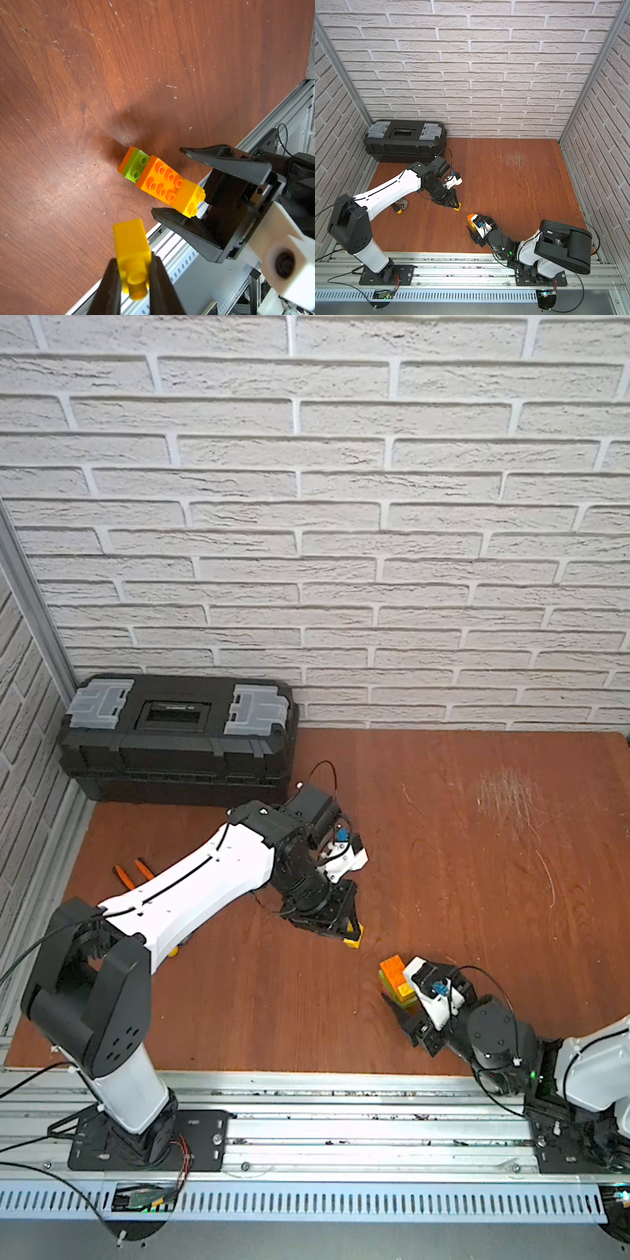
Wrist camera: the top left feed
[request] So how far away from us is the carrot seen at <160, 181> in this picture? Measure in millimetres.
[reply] 176
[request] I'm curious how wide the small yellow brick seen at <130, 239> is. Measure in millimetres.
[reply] 14
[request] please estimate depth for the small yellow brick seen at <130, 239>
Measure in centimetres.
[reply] 7.7
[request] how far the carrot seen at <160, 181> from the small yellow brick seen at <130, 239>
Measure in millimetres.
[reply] 104
